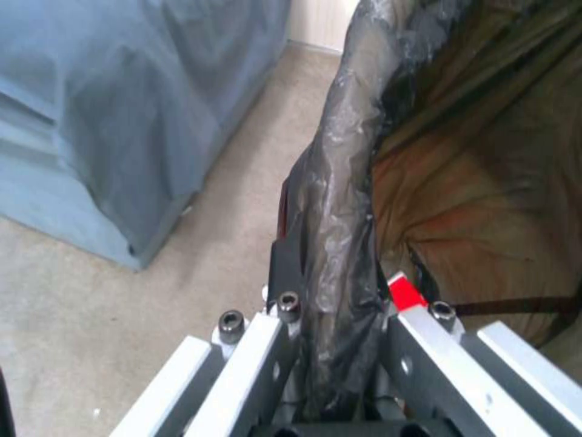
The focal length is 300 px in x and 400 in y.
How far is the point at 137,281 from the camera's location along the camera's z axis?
439 mm

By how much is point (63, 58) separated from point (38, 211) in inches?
10.79

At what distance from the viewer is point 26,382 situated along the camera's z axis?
0.352 metres

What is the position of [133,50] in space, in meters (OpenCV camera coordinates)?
(-0.141, -0.118, 0.266)

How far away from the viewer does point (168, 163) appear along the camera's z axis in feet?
1.054

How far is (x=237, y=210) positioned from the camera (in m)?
0.529

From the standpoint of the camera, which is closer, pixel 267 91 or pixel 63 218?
pixel 63 218

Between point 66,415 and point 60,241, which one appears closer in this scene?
point 66,415

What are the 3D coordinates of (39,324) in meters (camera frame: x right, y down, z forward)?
(-0.333, 0.100, 0.390)

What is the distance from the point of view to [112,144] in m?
0.259

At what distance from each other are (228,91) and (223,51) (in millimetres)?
51

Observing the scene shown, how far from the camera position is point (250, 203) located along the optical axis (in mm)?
541

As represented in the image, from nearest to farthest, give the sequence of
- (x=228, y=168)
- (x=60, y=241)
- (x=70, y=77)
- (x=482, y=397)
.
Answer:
(x=482, y=397) → (x=70, y=77) → (x=60, y=241) → (x=228, y=168)

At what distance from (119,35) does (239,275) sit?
282 mm

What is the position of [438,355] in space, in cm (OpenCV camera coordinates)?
(3.9, 2.6, 7.7)

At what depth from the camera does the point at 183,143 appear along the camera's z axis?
1.094 feet

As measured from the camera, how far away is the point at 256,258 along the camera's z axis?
0.479m

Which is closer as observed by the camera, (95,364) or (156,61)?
(156,61)

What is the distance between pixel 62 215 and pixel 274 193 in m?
0.324

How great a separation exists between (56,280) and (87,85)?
30.1 centimetres

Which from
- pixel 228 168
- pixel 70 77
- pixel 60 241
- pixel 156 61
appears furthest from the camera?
pixel 228 168

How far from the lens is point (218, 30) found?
0.395m

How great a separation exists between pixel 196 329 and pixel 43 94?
26.8 centimetres
